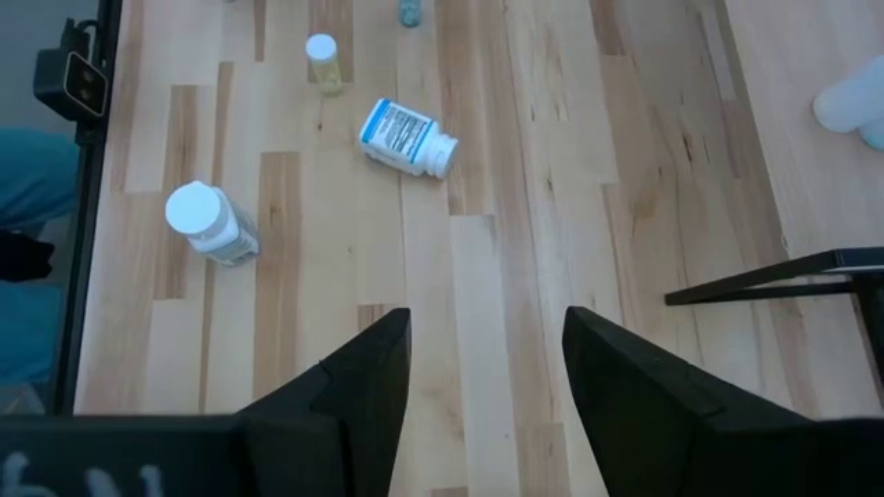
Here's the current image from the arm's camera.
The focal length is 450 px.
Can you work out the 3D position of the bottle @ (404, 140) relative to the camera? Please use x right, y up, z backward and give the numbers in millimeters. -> (-41, 99, -401)
